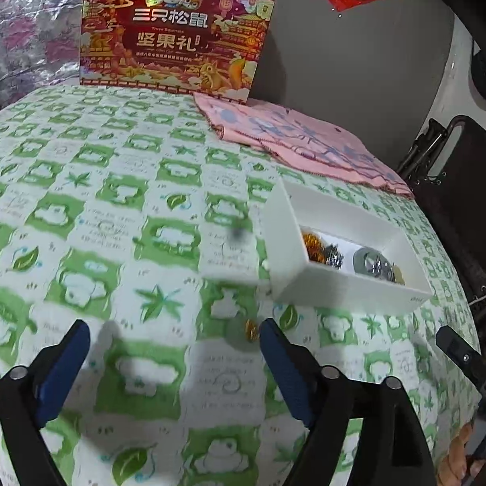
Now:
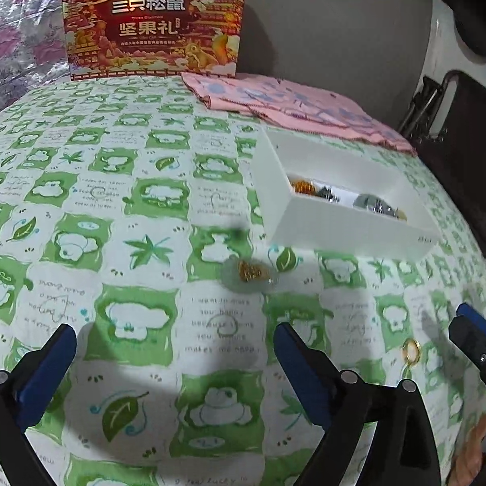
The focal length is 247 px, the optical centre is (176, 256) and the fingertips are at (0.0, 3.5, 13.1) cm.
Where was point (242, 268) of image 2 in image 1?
[249, 328]
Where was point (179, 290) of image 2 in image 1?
[189, 347]
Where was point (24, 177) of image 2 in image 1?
[25, 195]
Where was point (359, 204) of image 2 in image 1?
[359, 258]
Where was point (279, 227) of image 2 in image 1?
[288, 288]
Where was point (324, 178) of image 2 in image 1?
[329, 229]
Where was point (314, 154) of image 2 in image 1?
[324, 207]
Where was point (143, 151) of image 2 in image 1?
[154, 184]
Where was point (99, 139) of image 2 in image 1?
[108, 161]
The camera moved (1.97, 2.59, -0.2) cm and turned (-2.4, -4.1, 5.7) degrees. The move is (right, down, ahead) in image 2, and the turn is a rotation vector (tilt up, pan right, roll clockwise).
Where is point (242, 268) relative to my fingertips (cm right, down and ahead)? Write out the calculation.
Match in image 1: (249, 328)
Lens distortion: small
Corrected for the turn = (249, 328) rotated by (2.4, 4.1, -5.7) degrees = (274, 310)
Shift in y = 310 − 268 = 42 px
Pixels from centre = 310 − 256 = 54 px
Depth = (focal length × move down − pixels from centre × move ahead) ÷ shift = (247 × 2.59 − 54 × (-0.2)) ÷ 42 = (639.73 − (-10.8)) ÷ 42 = 650.53 ÷ 42 = 15.5 cm
Right of the camera = (x − centre x) × depth ÷ focal length = (242 − 176) × 15.5 ÷ 247 = 4.1 cm
Down from the camera = (y − centre y) × depth ÷ focal length = (268 − 256) × 15.5 ÷ 247 = 0.8 cm
Offset = (right, down, depth) − fingertips = (4.1, 0.8, 15.5) − (0.0, 3.5, 13.1) = (4.1, -2.7, 2.4) cm
If I closed now, would that point be between the fingertips? no
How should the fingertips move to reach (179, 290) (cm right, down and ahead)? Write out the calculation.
Match in image 1: (189, 347)
Lens distortion: too large to triangulate
Depth ≈ 13.7 cm
Right of the camera = (x − centre x) × depth ÷ focal length = (179 − 176) × 13.7 ÷ 247 = 0.2 cm
Down from the camera = (y − centre y) × depth ÷ focal length = (290 − 256) × 13.7 ÷ 247 = 1.9 cm
Offset = (right, down, depth) − fingertips = (0.2, 1.9, 13.7) − (0.0, 3.5, 13.1) = (0.2, -1.6, 0.6) cm
If I closed now, would that point be between the fingertips? maybe
